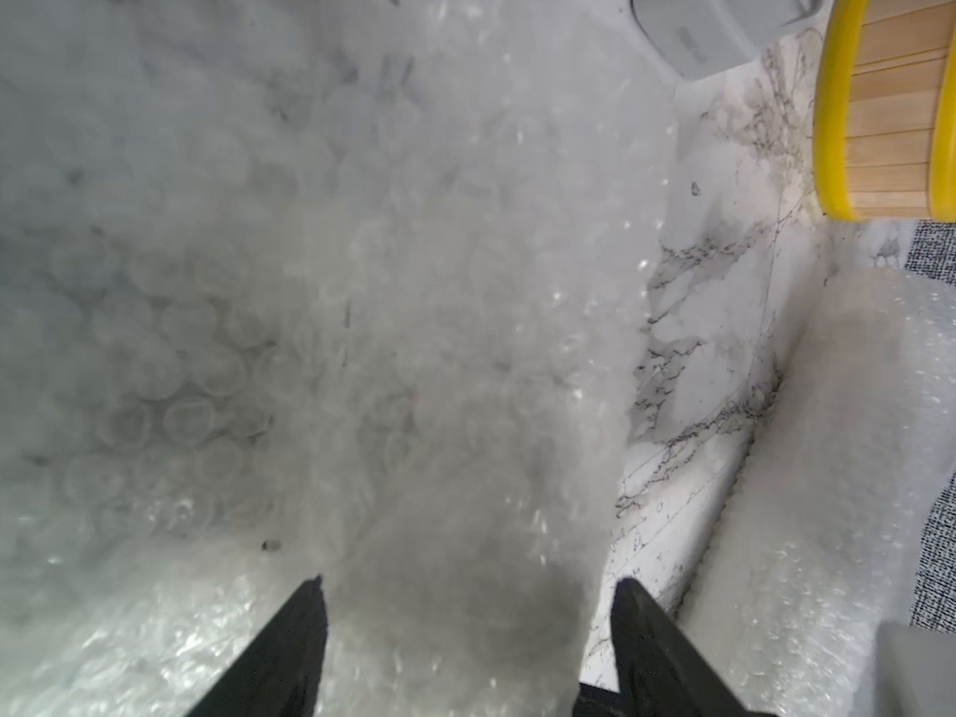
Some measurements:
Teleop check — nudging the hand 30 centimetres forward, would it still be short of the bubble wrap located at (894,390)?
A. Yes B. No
B
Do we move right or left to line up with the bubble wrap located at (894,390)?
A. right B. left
A
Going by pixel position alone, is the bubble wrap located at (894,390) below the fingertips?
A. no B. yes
A
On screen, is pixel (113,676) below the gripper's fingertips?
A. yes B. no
A
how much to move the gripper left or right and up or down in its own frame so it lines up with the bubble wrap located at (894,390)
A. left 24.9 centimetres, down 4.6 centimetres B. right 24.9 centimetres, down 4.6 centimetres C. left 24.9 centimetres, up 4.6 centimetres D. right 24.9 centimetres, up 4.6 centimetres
B
